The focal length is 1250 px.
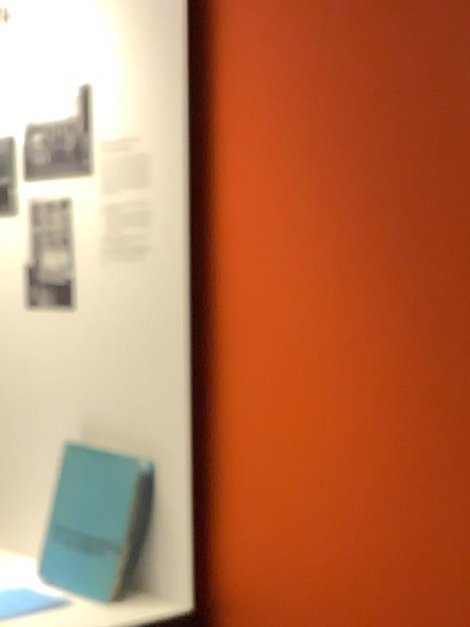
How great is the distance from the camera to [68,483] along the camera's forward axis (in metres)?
1.99

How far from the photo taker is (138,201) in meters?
1.94

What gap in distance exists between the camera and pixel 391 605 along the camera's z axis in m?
1.64

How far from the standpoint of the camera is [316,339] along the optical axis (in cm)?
172

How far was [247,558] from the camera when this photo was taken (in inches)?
72.0

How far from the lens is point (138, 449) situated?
197cm

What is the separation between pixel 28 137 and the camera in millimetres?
2165

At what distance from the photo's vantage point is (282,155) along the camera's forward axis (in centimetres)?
176

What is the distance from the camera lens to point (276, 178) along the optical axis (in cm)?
177
